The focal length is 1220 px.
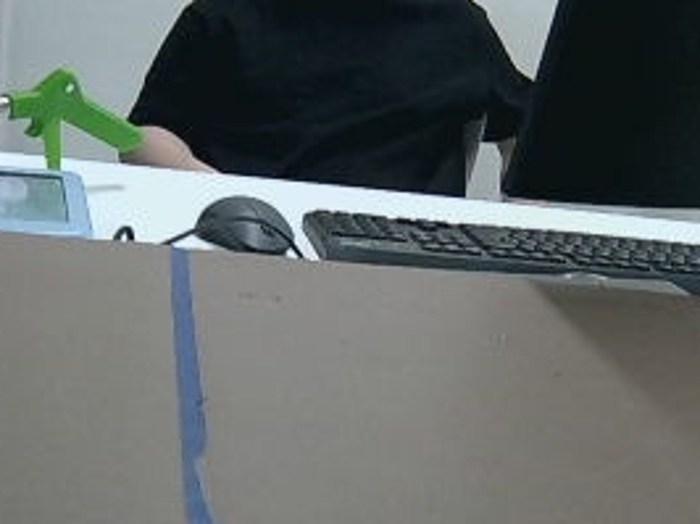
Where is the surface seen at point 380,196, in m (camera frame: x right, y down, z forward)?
(0.033, -0.074, 1.401)

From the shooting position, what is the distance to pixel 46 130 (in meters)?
1.163

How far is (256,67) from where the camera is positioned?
1804 millimetres

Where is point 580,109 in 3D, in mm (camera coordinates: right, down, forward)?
(141, -93, 772)

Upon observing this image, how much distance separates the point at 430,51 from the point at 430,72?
3.7cm

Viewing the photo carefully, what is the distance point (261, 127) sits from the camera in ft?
5.882

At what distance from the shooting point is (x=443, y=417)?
0.505 metres

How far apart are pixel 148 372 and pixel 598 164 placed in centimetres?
39.7

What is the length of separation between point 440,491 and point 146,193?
2.857ft

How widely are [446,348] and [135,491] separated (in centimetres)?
22.6

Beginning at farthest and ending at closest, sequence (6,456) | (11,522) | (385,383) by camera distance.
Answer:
(385,383) > (6,456) > (11,522)

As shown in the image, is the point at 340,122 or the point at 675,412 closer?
the point at 675,412

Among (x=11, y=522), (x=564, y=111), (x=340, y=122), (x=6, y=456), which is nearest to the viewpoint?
(x=11, y=522)

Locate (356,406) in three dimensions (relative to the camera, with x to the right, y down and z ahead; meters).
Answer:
(0.003, 0.060, 0.499)

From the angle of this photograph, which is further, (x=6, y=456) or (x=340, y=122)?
(x=340, y=122)

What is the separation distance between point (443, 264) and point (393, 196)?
30.9 centimetres

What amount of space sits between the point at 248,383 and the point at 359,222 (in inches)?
26.32

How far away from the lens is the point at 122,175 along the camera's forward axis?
1.325 meters

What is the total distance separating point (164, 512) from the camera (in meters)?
0.387

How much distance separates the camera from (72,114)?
3.849ft

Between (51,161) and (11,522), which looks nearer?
(11,522)

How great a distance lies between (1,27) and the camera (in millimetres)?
2479

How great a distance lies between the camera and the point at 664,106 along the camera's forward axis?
2.632 ft
